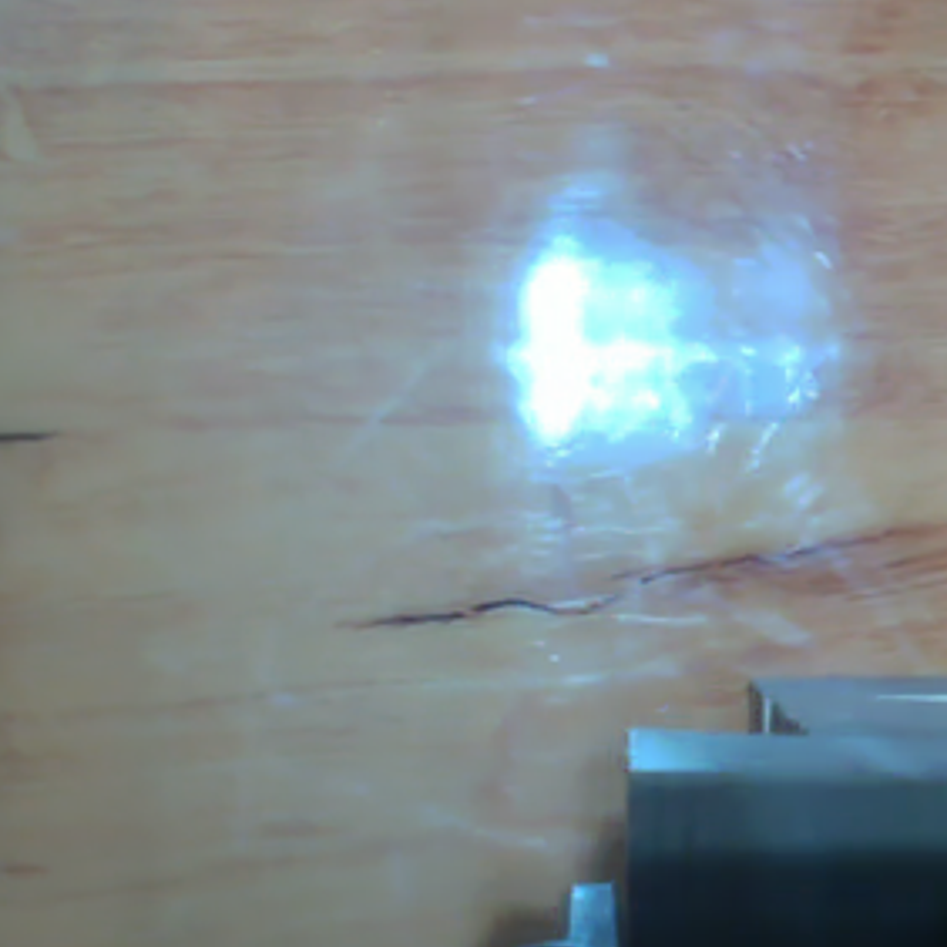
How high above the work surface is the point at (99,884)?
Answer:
It's 0.0 inches up.
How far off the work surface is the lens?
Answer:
The camera is at 12.7 inches.
